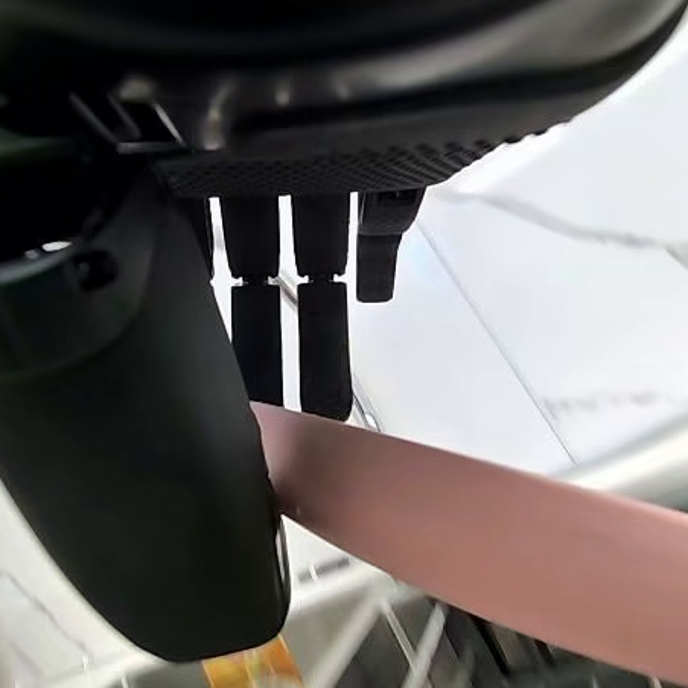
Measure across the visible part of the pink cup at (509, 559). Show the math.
True size ~ 2.3 cm
Opposite edges: (493, 621), (533, 476)
Size in pixels = sqrt((533 - 493)**2 + (621 - 476)**2) = 150 px
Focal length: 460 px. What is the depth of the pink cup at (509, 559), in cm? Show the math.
Depth = focal length * true size / size in pixels = 460 * 2.3 / 150 = 7.1 cm
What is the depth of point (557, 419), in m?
0.41
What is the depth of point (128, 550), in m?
0.07
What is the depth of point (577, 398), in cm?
40.1
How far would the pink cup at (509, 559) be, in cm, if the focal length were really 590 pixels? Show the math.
Depth = focal length * true size / size in pixels = 590 * 2.3 / 150 = 9.0 cm
